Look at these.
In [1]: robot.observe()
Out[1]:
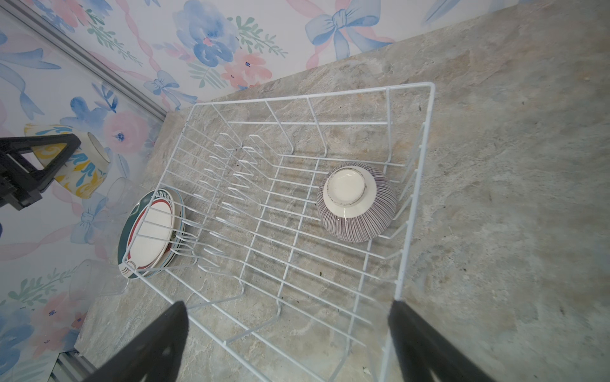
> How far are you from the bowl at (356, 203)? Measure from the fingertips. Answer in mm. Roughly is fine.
196
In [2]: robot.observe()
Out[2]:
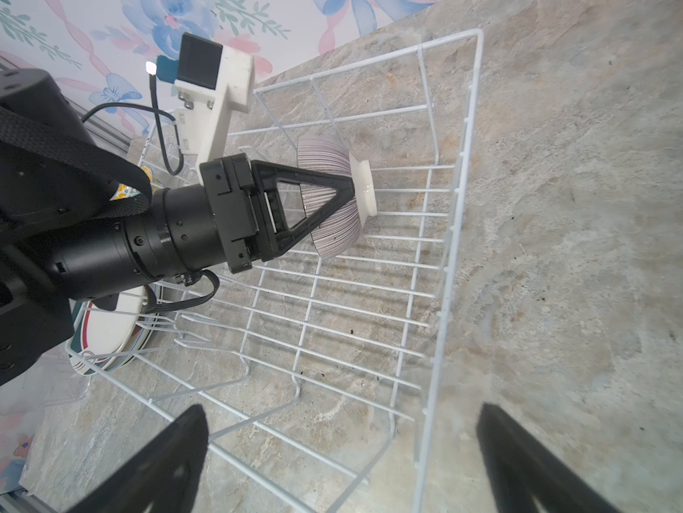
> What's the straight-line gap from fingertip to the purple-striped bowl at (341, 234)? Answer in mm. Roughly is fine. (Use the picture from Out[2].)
175
